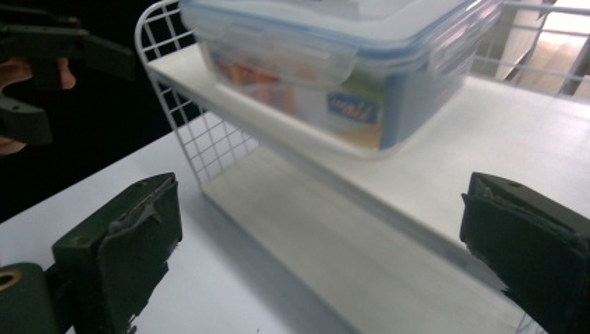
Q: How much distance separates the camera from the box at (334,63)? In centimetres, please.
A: 14.5cm
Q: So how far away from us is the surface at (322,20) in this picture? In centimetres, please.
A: 15.5cm
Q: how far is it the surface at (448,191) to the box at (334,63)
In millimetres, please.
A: 86mm
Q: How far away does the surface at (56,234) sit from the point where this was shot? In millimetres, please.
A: 431mm
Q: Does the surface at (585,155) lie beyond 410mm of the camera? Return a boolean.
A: False
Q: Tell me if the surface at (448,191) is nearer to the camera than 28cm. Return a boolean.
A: True
